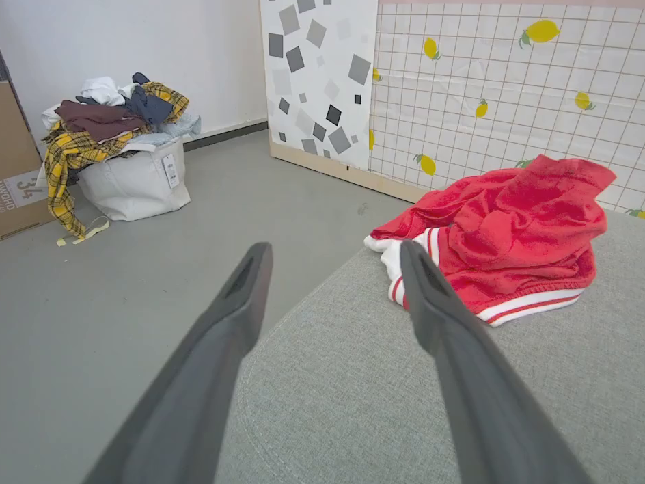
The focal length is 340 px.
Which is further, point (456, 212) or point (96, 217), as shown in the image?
point (96, 217)

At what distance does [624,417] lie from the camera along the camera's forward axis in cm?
21.6

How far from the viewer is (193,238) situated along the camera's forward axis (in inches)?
43.81

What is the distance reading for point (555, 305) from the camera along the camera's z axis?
0.295 m

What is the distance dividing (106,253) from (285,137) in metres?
0.862

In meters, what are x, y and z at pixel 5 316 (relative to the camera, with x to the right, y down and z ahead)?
(-0.829, 0.195, 0.845)

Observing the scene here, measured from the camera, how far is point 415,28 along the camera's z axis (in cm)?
95.1

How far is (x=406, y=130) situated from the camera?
1.122 meters

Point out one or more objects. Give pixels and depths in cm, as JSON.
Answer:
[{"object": "white laundry bag", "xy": [126, 171], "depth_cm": 108.1}, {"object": "garment", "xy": [501, 234], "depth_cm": 28.4}]

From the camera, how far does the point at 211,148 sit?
1.884 metres

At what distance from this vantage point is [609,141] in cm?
79.0

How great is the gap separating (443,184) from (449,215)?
0.828 m

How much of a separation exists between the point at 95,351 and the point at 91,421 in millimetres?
183

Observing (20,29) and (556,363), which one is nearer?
(556,363)

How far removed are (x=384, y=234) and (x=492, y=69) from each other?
78.0 centimetres

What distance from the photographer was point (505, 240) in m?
0.281

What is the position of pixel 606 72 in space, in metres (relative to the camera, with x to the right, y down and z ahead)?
(0.658, -0.393, 0.734)

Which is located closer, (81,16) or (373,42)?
(373,42)
